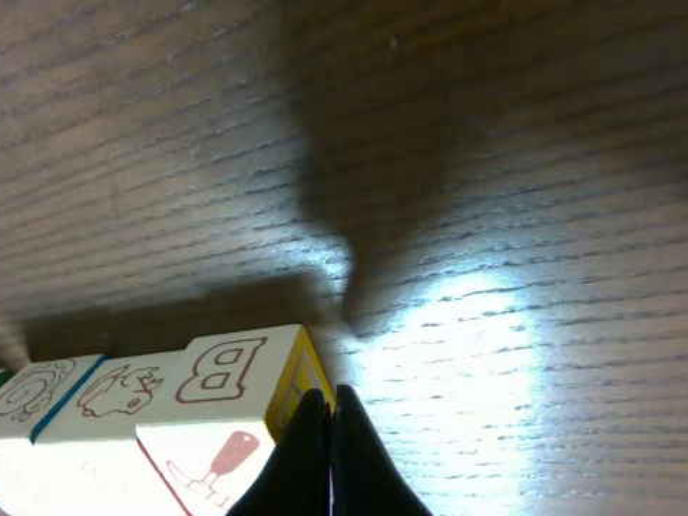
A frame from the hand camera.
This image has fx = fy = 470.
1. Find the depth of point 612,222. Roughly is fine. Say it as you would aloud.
eight centimetres
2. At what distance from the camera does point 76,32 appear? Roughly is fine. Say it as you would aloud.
eight centimetres
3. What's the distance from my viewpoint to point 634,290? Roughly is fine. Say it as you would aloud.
nine centimetres
